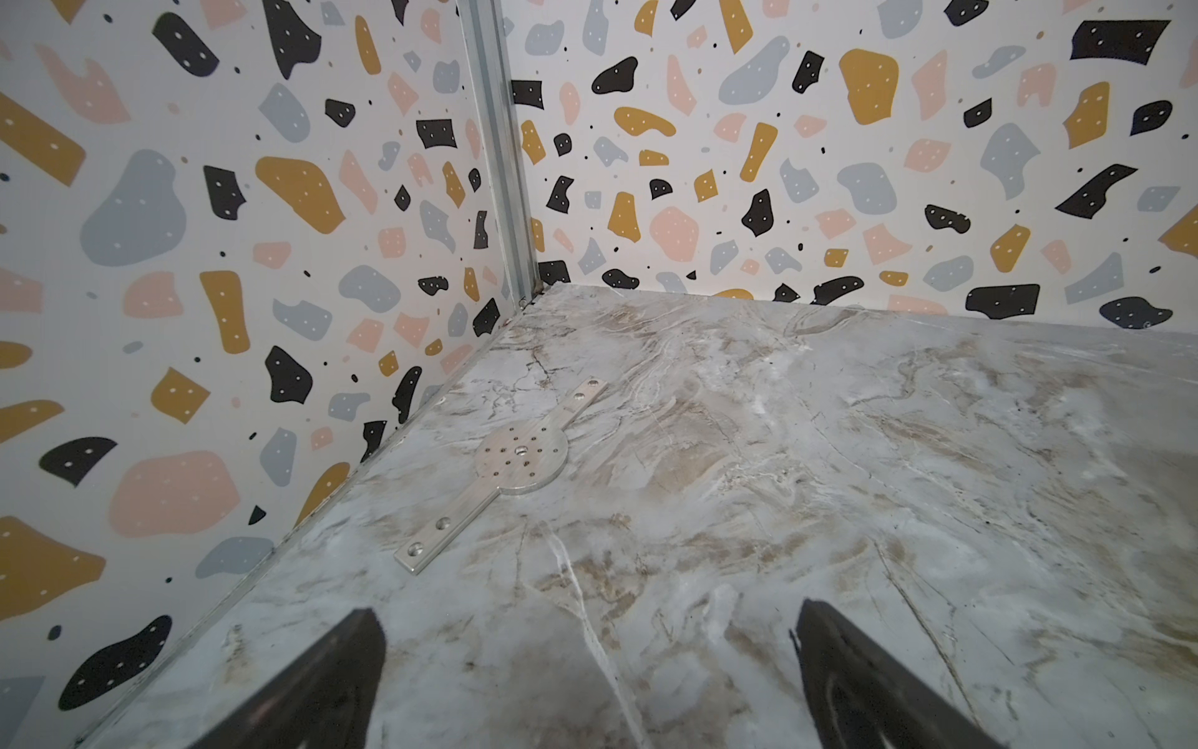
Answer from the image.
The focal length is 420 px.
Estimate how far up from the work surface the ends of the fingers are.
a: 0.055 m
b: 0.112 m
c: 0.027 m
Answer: b
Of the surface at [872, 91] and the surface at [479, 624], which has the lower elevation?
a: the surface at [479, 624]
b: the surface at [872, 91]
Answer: a
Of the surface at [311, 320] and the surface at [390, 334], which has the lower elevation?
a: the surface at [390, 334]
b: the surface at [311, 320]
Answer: a
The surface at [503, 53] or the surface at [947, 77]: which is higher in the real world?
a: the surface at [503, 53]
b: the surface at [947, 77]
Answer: a
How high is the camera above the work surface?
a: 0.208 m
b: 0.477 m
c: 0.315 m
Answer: a
